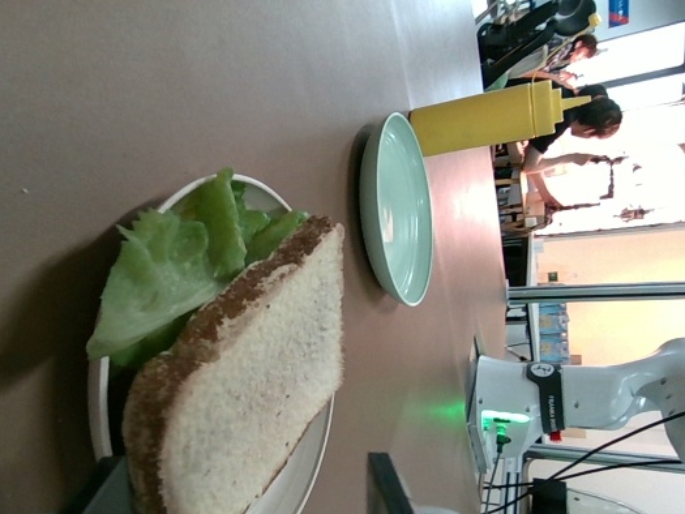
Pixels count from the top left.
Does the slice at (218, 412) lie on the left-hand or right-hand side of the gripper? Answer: Relative to my fingers, the slice at (218, 412) is on my left.
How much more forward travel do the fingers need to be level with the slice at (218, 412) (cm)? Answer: In the pointing direction, the distance still to close between the jaws and the slice at (218, 412) is 3.8 centimetres.
